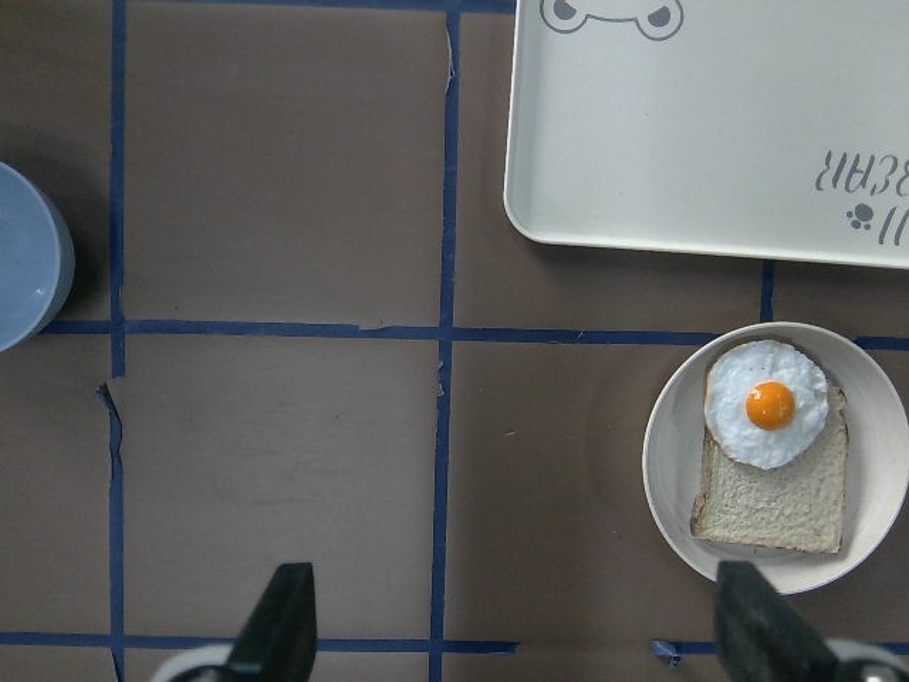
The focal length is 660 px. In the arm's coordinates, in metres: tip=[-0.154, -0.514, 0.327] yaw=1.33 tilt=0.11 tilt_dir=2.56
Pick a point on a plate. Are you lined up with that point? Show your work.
Plate: pixel (875, 415)
Where the gripper would land: (463, 417)
Error right in the image ~ 0.300 m
Error up in the image ~ -0.005 m
Image right, in the arm's axes = (cos(yaw), sin(yaw)) = (cos(1.33), sin(1.33)) = (0.238, 0.971)
Image up, in the arm's axes = (-sin(yaw), cos(yaw)) = (-0.971, 0.238)
Move = error right * image right + error up * image up = 0.300 * (0.238, 0.971) + (-0.005) * (-0.971, 0.238) = (0.076, 0.290) m
Goal = tip + move = (-0.154, -0.514) + (0.076, 0.290) = (-0.078, -0.224) m
Distance to move = sqrt(0.076**2 + 0.290**2) = 0.300 m
Lined up (within 0.02 m)? 0.300 >= 0.02, so no
